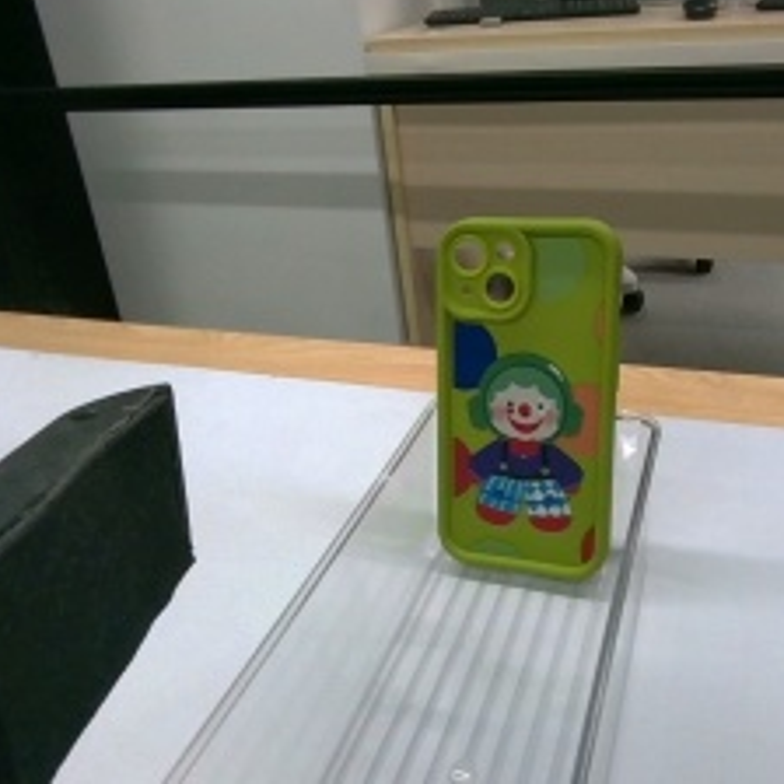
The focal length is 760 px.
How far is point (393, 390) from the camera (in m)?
0.494
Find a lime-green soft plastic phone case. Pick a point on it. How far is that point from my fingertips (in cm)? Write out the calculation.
Where the fingertips would meet: pixel (530, 407), depth ≈ 11.2 cm
Lime-green soft plastic phone case: pixel (526, 267), depth ≈ 30.3 cm
Ahead = object depth - fingertip depth = 30.3 - 11.2 = 19.1 cm
Right of the fingertips ≈ 1.4 cm
Down from the fingertips ≈ -4.4 cm
Distance = √(ahead² + right² + down²) = √(19.1² + 1.4² + (-4.4)²) = 19.7 cm
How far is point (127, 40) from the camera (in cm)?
156.3
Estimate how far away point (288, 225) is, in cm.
168.1
